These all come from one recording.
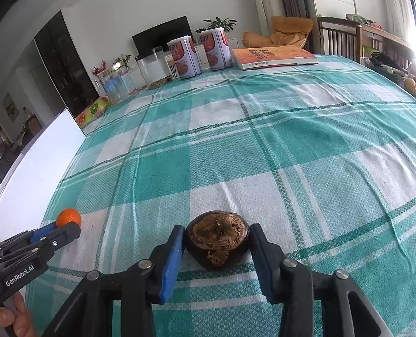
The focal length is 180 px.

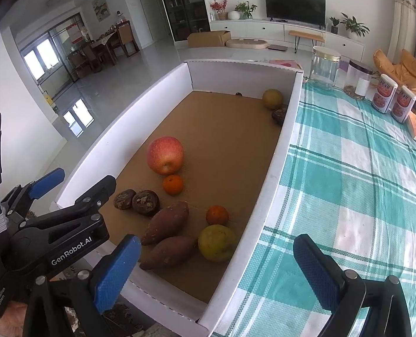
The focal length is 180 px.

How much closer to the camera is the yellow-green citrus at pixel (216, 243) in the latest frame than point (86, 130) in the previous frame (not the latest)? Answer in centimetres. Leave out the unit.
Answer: 23.5
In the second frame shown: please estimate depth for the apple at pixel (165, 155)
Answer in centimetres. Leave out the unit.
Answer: 28.3
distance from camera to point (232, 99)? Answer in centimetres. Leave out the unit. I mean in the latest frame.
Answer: 43.8
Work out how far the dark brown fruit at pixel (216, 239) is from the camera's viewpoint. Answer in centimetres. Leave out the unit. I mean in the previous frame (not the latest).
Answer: 10.2
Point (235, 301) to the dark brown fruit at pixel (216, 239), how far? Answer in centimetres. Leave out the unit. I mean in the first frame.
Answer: 4.3
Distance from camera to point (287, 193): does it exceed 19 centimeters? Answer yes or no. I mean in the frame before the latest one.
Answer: no
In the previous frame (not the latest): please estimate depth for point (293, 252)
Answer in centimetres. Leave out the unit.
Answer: 10.1
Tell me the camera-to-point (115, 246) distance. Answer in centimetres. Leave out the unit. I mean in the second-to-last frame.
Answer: 14.1
